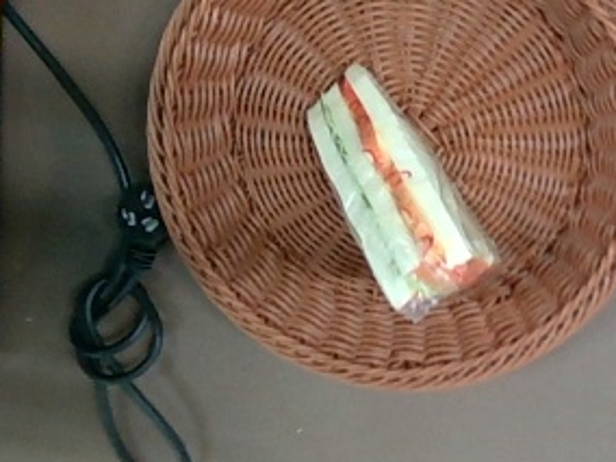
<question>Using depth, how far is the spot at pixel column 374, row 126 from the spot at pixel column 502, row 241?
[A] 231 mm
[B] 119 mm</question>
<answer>B</answer>
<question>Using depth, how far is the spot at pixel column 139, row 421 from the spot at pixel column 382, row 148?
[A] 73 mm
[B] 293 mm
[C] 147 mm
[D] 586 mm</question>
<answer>B</answer>
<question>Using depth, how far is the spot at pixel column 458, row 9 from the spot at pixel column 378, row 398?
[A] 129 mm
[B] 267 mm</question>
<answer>B</answer>
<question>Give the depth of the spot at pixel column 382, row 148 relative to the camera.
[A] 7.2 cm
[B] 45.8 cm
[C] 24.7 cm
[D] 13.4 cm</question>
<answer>B</answer>
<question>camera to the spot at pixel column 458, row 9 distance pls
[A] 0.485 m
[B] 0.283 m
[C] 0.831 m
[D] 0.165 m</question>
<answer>A</answer>
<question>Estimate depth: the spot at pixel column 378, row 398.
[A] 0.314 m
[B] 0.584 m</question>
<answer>B</answer>
